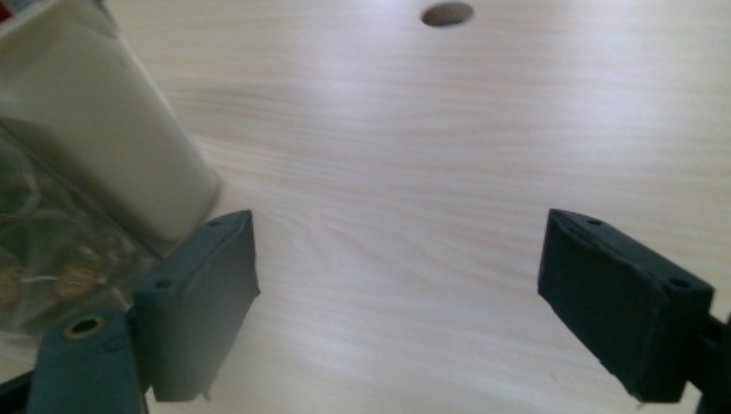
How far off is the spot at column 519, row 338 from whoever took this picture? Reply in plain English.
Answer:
The spot at column 519, row 338 lies at roughly 170 mm from the camera.
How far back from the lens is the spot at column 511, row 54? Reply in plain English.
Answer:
The spot at column 511, row 54 sits 300 mm from the camera.
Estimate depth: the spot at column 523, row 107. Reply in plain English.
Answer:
The spot at column 523, row 107 has a depth from the camera of 260 mm.
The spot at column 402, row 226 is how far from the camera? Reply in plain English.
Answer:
The camera depth at the spot at column 402, row 226 is 219 mm.
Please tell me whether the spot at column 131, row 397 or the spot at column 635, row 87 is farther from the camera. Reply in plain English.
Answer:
Depth comparison of the spot at column 131, row 397 and the spot at column 635, row 87: the farther is the spot at column 635, row 87.
